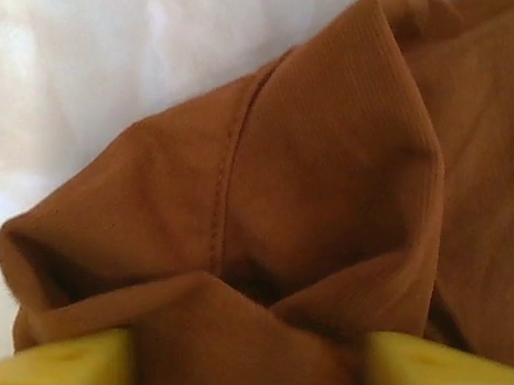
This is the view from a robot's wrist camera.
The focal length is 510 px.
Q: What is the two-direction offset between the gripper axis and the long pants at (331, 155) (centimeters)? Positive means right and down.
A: (+1.7, -3.0)
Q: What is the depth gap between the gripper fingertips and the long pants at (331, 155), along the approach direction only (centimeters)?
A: 2.4
